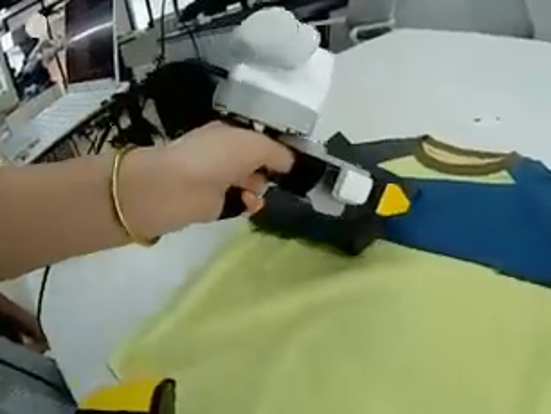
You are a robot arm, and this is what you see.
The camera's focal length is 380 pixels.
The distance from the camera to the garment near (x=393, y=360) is 24.2 centimeters.
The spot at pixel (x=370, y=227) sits 34.9 centimeters from the camera.
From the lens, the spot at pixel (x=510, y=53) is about 72.3 centimeters away.
